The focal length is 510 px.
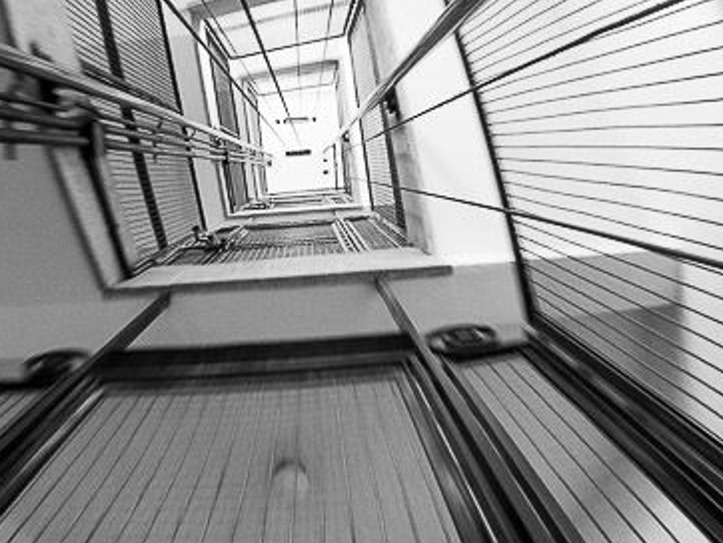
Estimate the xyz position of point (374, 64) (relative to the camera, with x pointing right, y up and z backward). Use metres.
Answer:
(0.08, 1.82, -4.51)

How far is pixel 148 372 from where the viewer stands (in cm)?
162

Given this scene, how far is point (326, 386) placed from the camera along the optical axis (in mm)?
1634

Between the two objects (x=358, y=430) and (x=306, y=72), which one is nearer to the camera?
(x=358, y=430)

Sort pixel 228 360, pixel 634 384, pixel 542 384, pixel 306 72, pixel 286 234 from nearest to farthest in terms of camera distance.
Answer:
pixel 634 384 → pixel 228 360 → pixel 542 384 → pixel 286 234 → pixel 306 72

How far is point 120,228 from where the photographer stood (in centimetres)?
257

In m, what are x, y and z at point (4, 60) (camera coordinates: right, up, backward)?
(-0.99, 0.58, -1.30)

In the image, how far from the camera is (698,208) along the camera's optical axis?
7.99 ft

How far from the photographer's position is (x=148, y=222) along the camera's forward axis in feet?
10.7

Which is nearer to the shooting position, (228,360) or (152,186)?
(228,360)

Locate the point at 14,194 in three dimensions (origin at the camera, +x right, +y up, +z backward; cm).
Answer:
(-168, 37, -227)

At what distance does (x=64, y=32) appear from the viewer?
2.47m

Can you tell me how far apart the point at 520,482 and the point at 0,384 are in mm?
1429

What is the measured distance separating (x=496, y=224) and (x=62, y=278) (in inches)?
92.2

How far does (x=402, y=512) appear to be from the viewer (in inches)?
75.5

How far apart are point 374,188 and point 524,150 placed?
2.79 m

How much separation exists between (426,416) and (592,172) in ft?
6.33

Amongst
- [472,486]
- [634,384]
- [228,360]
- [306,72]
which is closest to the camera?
[472,486]

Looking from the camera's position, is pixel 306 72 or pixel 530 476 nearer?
pixel 530 476

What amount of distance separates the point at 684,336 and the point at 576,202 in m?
0.82

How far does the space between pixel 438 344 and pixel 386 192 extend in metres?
3.37

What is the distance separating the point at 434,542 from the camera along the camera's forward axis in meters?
1.91

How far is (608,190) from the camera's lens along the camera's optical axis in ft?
8.80
